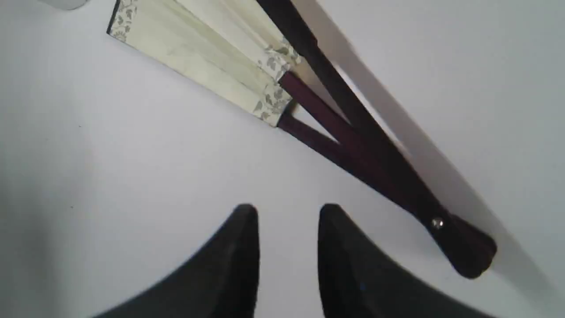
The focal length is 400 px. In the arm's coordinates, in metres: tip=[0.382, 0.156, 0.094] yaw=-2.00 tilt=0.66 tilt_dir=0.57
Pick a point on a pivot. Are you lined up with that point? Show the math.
Pivot: at (437, 223)
Where the gripper would land if lowered straight down: (387, 196)
Offset right in the image ≈ 0.027 m
Offset up in the image ≈ -0.006 m
Image right, in the arm's axes = (cos(yaw), sin(yaw)) = (cos(-2.00), sin(-2.00)) = (-0.416, -0.909)
Image up, in the arm's axes = (-sin(yaw), cos(yaw)) = (0.909, -0.416)
Move = offset right × image right + offset up × image up = 0.027 × (-0.416, -0.909) + (-0.006) × (0.909, -0.416) = (-0.017, -0.022) m
Target = tip + move = (0.382, 0.156) + (-0.017, -0.022) = (0.365, 0.134) m
Length of the move = √((-0.017)² + (-0.022)²) = 0.028 m
Lined up (within 0.02 m)? 0.028 ≥ 0.02, so no
